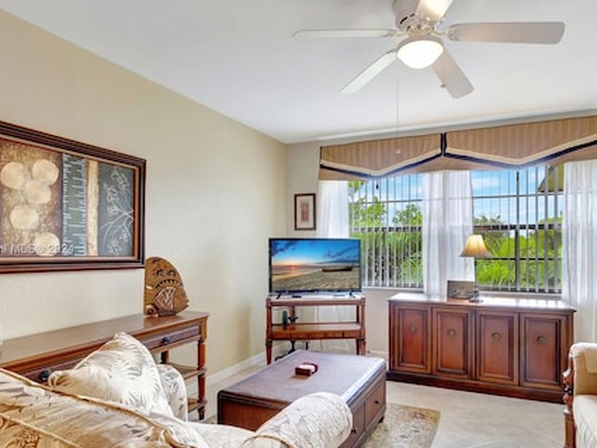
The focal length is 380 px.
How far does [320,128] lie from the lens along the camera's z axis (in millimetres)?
4134

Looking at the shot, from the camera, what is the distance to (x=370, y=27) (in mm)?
2230

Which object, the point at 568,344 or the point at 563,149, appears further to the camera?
the point at 563,149

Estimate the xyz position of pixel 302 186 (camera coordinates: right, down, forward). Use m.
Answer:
(0.08, -0.44, 4.67)

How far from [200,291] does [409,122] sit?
2.58 m

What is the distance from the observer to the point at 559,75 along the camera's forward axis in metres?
2.62

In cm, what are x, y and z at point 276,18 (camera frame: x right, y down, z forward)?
(-11, -111, 219)

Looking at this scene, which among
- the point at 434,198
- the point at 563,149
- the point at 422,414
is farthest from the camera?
the point at 434,198

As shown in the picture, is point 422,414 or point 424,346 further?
point 424,346

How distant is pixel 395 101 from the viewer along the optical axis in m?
3.28

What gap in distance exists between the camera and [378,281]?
14.0 ft

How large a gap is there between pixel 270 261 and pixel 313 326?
79cm

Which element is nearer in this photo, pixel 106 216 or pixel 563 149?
pixel 106 216

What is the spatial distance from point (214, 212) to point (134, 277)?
0.99 metres

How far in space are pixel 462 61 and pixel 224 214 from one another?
95.4 inches

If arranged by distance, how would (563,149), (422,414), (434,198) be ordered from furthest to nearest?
(434,198), (563,149), (422,414)

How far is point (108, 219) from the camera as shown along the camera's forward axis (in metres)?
2.76

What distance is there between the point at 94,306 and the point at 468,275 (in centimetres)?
319

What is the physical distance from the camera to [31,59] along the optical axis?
7.91 ft

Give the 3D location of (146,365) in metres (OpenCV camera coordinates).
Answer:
(-0.55, 0.53, 1.46)

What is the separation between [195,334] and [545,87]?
321cm

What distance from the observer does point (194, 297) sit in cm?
342

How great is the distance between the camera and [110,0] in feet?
7.07
